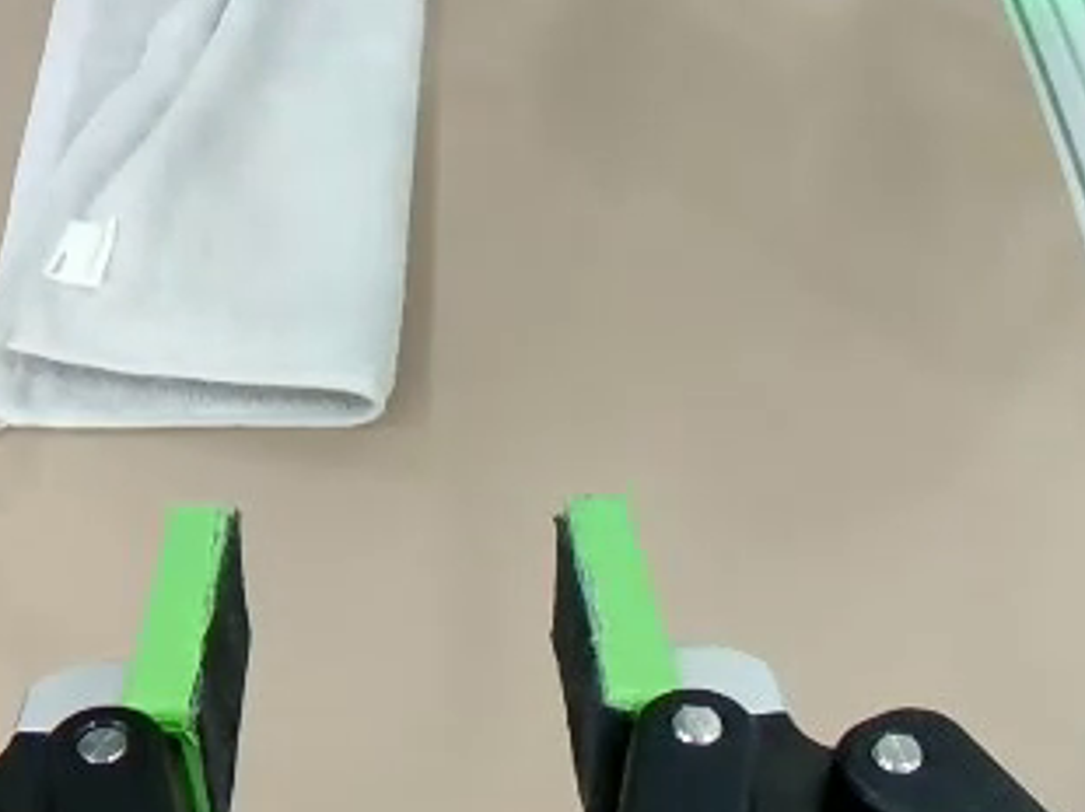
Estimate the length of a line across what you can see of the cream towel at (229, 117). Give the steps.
True size ~ 17.5 cm
Edge pixels: (33, 105), (417, 130)
Size in the image = sqrt((417 - 33)**2 + (130 - 105)**2) = 385 px
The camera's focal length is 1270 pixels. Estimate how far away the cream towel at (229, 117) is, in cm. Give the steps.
Depth = focal length * true size / size in the image = 1270 * 17.5 / 385 = 57.7 cm
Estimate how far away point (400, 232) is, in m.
0.516
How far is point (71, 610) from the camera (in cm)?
42.9
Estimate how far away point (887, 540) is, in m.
0.437
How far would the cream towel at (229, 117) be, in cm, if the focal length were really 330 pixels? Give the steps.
Depth = focal length * true size / size in the image = 330 * 17.5 / 385 = 15.0 cm
